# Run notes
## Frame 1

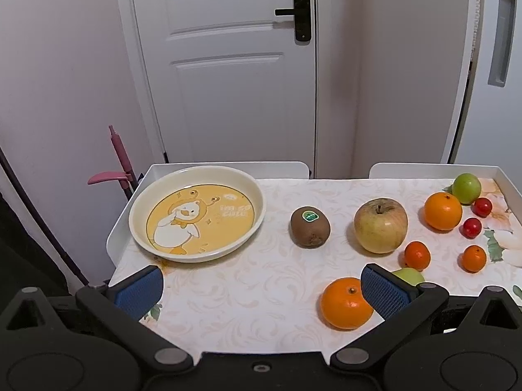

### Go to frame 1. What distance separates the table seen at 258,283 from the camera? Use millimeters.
Around 366 mm.

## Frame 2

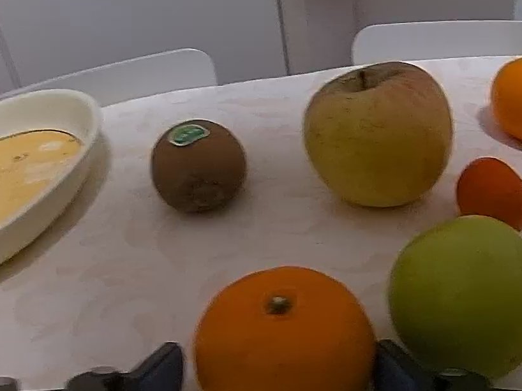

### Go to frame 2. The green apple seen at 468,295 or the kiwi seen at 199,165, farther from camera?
The kiwi.

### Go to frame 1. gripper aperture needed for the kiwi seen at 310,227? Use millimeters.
Around 54 mm.

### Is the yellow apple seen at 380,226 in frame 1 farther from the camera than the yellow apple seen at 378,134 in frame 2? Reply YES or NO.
YES.

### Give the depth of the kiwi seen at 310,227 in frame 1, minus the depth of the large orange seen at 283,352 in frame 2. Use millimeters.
266 mm.

